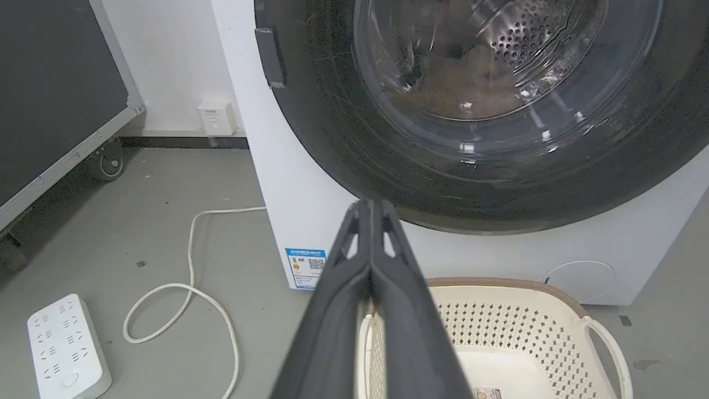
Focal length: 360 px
quick one: x, y, z of the washer from the camera in inches? axes x right, y down, z forward.
(5.8, -5.3, 17.2)
If the camera's axes are x right, y down, z forward, what are the coordinates of the white power strip relative to the camera, in inches?
(-20.1, 11.9, 22.8)
